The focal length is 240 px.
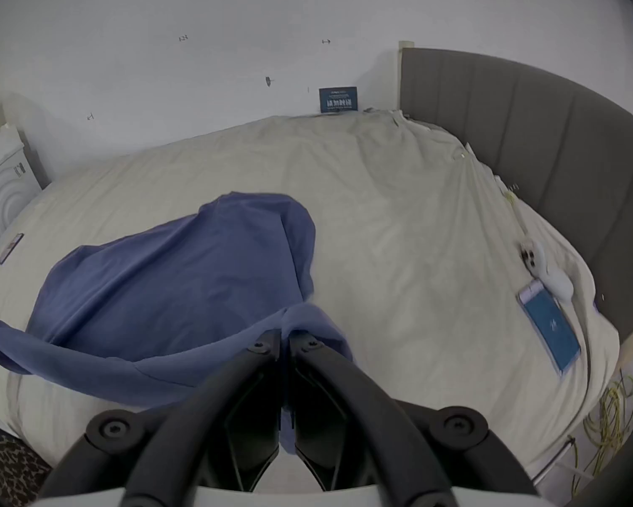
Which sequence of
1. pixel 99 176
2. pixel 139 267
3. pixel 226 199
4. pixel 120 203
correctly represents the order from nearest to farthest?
1. pixel 139 267
2. pixel 226 199
3. pixel 120 203
4. pixel 99 176

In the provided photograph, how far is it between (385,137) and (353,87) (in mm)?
484

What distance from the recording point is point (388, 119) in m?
0.777

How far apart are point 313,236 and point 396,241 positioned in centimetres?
13.5

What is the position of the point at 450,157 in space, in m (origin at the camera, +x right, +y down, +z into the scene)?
(0.359, -0.238, 0.537)

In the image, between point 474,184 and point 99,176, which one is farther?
point 99,176

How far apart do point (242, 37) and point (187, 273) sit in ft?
3.244

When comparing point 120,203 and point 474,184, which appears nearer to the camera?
point 474,184

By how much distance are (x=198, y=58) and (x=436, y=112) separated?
979 mm

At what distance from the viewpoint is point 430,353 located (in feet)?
0.841

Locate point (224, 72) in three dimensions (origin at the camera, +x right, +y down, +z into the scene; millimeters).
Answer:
(-379, -776, 773)

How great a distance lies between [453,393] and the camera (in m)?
0.219

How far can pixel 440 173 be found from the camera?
1.589ft

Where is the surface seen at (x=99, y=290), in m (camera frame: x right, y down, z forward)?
(-0.370, 0.077, 0.296)

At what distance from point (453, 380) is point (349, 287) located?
7.21 inches

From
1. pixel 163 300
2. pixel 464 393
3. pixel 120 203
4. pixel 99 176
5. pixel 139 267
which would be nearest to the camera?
pixel 464 393

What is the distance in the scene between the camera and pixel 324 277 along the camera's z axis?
0.340 metres

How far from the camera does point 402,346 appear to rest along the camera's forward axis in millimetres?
266

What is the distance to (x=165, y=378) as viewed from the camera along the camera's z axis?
0.193 m

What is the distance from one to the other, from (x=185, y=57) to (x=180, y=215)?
0.837 m

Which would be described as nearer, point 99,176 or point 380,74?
point 99,176

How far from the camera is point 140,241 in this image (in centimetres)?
38.3

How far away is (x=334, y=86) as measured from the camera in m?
0.899
